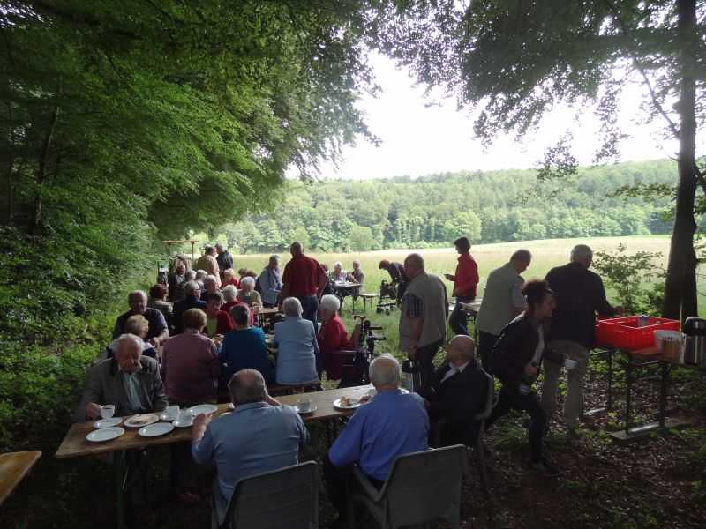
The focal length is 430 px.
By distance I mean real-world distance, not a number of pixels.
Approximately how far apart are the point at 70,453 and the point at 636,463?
14.1 ft

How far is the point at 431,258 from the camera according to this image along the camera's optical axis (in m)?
30.3

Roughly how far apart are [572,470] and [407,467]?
7.48 feet

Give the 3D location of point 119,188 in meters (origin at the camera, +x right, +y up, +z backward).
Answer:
(-3.19, 1.04, -5.86)

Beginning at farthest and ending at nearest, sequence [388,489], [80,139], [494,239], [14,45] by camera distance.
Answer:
[494,239] → [80,139] → [14,45] → [388,489]

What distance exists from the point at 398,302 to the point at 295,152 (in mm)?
5726

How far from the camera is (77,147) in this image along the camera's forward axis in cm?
520

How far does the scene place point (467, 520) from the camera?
2.96 meters

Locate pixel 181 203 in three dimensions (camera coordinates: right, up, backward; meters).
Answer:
(-4.79, 1.71, -11.96)

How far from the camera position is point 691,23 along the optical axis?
532cm

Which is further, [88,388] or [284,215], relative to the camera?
[284,215]

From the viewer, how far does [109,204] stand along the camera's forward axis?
579cm

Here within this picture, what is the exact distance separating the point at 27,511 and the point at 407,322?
3.42 metres

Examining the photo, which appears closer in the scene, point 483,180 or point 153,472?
point 153,472

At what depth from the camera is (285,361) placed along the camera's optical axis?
4176 mm

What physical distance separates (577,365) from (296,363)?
2673 millimetres

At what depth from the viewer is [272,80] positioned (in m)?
5.52

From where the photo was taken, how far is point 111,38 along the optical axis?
13.2 ft

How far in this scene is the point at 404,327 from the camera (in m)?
4.49

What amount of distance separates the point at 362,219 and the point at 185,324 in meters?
53.0

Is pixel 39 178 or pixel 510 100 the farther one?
pixel 510 100

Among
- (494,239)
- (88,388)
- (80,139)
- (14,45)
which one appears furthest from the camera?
(494,239)

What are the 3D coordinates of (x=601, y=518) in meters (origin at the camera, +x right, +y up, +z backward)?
(1.72, -1.77, -2.97)
